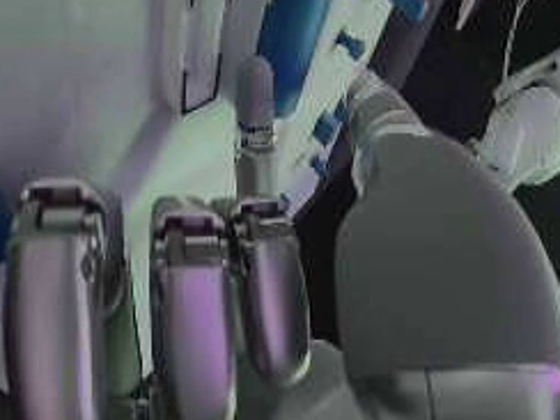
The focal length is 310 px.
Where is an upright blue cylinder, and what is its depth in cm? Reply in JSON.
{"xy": [297, 24], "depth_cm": 11.7}
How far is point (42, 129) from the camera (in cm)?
7.8
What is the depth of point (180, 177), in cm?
15.9
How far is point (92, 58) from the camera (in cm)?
8.3
